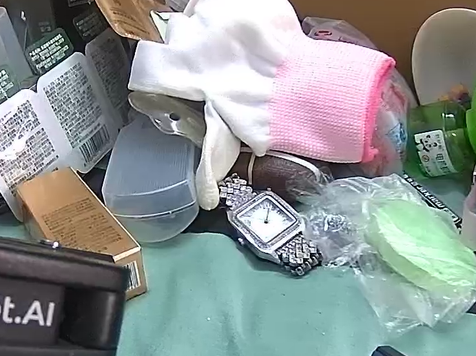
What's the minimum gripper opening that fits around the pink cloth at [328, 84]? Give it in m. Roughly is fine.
0.05
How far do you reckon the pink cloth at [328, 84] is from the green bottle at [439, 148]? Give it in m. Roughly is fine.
0.08
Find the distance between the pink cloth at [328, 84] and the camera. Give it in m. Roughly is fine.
0.20
